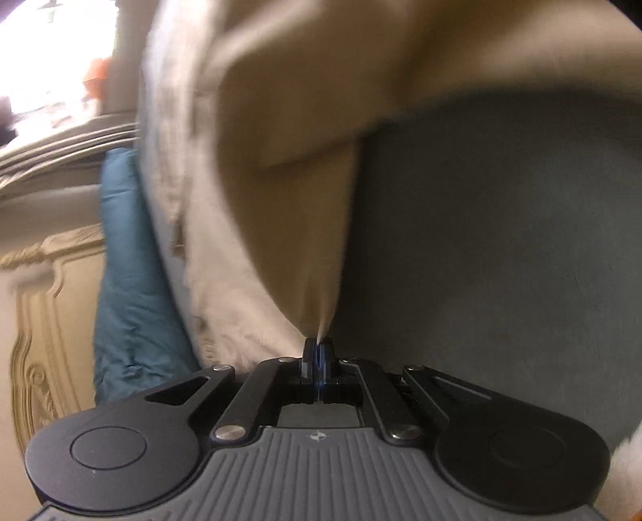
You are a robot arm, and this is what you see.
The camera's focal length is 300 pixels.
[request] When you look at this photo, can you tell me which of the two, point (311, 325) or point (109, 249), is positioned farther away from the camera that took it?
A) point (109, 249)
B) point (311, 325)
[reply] A
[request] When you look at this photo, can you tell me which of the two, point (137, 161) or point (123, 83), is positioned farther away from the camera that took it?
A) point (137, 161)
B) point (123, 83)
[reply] B
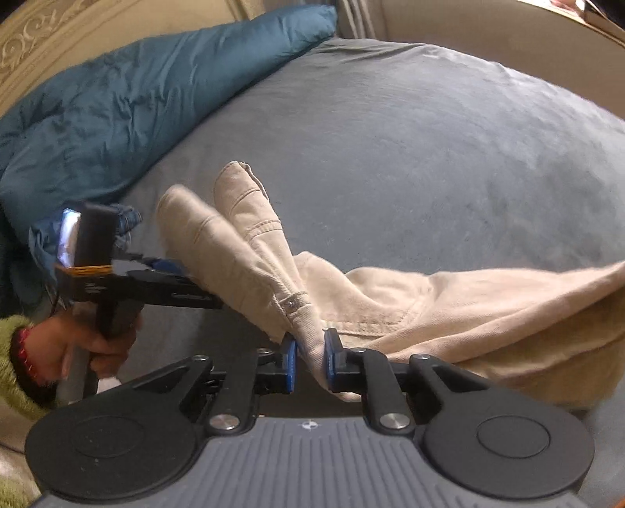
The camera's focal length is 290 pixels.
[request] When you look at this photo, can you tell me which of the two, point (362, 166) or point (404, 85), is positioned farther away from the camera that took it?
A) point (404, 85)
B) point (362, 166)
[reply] A
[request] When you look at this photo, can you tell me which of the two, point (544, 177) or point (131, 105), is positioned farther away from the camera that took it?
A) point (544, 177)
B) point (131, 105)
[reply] B
